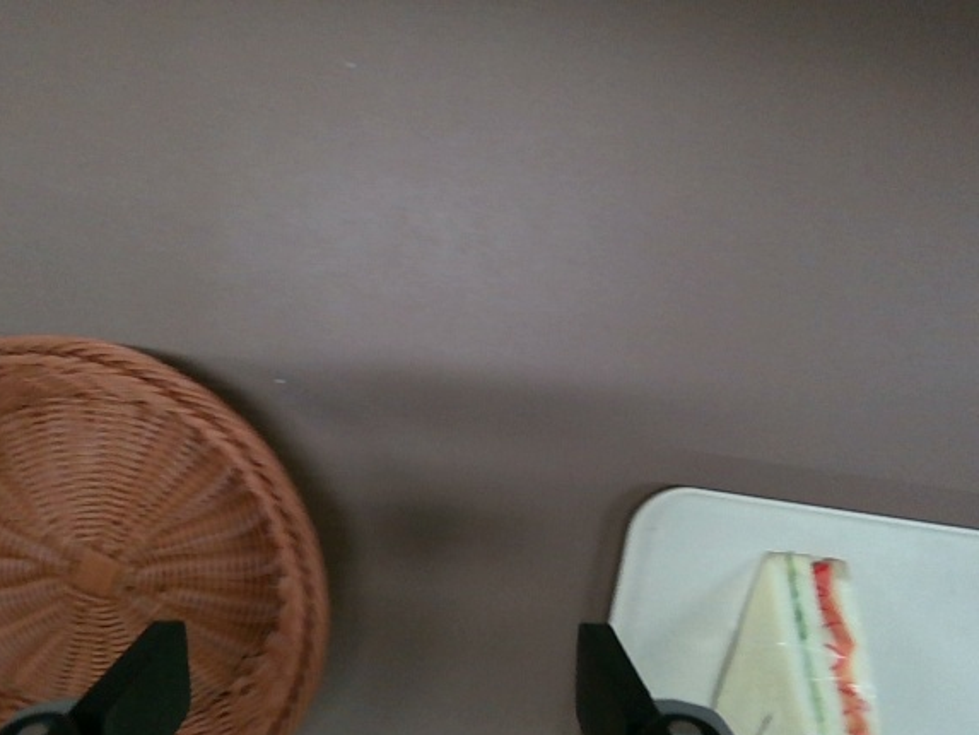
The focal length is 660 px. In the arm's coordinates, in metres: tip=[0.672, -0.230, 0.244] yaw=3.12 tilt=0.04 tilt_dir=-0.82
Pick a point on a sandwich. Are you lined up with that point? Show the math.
Sandwich: at (808, 657)
Going straight down, the gripper lands at: (425, 450)
Offset right in the picture ≈ 0.221 m
Offset up in the picture ≈ -0.116 m
Picture right, in the arm's axes = (cos(yaw), sin(yaw)) = (cos(3.12), sin(3.12)) = (-1.000, 0.022)
Picture up, in the arm's axes = (-sin(yaw), cos(yaw)) = (-0.022, -1.000)
Move = offset right × picture right + offset up × picture up = 0.221 × (-1.000, 0.022) + (-0.116) × (-0.022, -1.000) = (-0.218, 0.121) m
Target = tip + move = (0.672, -0.230) + (-0.218, 0.121) = (0.454, -0.109) m
Length of the move = √((-0.218)² + 0.121²) = 0.249 m
Lined up (within 0.02 m)? 0.249 ≥ 0.02, so no
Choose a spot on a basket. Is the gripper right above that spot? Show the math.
Basket: at (76, 532)
Going straight down, the gripper lands at: (425, 450)
Offset right in the picture ≈ -0.215 m
Offset up in the picture ≈ -0.048 m
Picture right, in the arm's axes = (cos(yaw), sin(yaw)) = (cos(3.12), sin(3.12)) = (-1.000, 0.022)
Picture up, in the arm's axes = (-sin(yaw), cos(yaw)) = (-0.022, -1.000)
Move = offset right × picture right + offset up × picture up = -0.215 × (-1.000, 0.022) + (-0.048) × (-0.022, -1.000) = (0.216, 0.043) m
Target = tip + move = (0.672, -0.230) + (0.216, 0.043) = (0.888, -0.187) m
Length of the move = √(0.216² + 0.043²) = 0.220 m
Lined up (within 0.02 m)? 0.220 ≥ 0.02, so no
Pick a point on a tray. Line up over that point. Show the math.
Tray: at (689, 566)
Going straight down, the gripper lands at: (425, 450)
Offset right in the picture ≈ 0.162 m
Offset up in the picture ≈ -0.074 m
Picture right, in the arm's axes = (cos(yaw), sin(yaw)) = (cos(3.12), sin(3.12)) = (-1.000, 0.022)
Picture up, in the arm's axes = (-sin(yaw), cos(yaw)) = (-0.022, -1.000)
Move = offset right × picture right + offset up × picture up = 0.162 × (-1.000, 0.022) + (-0.074) × (-0.022, -1.000) = (-0.160, 0.078) m
Target = tip + move = (0.672, -0.230) + (-0.160, 0.078) = (0.512, -0.152) m
Length of the move = √((-0.160)² + 0.078²) = 0.178 m
Already lined up (within 0.02 m)? 0.178 ≥ 0.02, so no
